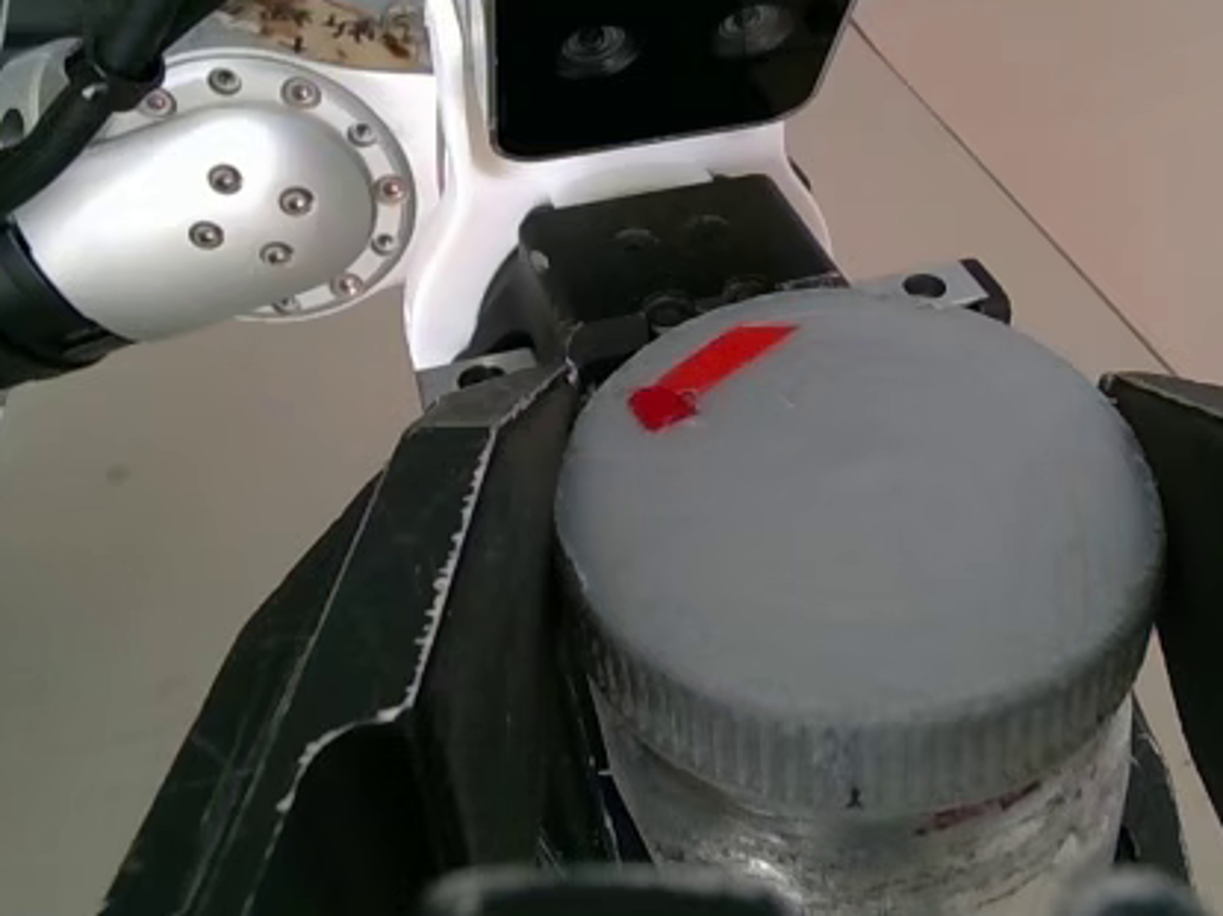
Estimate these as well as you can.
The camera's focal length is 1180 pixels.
- I'm curious how wide the lid is.
- Approx. 0.042 m.
- depth from camera for the lid
- Approx. 0.082 m.
